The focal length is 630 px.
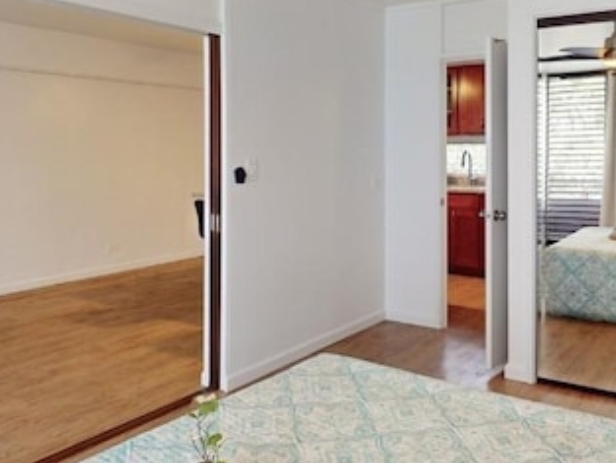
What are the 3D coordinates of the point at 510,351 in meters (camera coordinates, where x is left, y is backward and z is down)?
(-1.26, -3.94, 0.73)

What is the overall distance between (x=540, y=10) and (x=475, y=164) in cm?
395

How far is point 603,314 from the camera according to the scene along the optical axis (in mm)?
3848

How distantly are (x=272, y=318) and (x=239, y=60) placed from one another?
5.50 ft

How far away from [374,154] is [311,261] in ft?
3.71

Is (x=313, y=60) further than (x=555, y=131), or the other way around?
(x=313, y=60)

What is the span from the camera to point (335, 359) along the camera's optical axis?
2628mm

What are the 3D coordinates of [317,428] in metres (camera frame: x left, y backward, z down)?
(-0.04, -2.06, 0.59)

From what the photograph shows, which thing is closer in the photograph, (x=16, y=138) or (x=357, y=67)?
(x=357, y=67)

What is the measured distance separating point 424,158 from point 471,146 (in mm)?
2558

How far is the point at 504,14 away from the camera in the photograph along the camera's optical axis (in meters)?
4.50

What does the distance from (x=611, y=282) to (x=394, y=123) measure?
221 cm

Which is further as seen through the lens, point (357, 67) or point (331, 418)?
point (357, 67)

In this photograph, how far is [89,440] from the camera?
338 centimetres

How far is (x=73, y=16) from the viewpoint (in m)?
5.79

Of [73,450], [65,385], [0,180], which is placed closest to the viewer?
[73,450]

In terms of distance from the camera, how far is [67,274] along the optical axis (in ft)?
23.2

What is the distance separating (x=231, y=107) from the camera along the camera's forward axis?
3.82 meters

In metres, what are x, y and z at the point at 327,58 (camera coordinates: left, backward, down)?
(-0.15, -4.56, -1.29)

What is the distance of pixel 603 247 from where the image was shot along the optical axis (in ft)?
12.0

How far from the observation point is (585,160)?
11.7ft

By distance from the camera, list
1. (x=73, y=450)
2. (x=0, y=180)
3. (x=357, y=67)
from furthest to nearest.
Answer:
(x=0, y=180) → (x=357, y=67) → (x=73, y=450)

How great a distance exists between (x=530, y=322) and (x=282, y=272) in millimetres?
1616
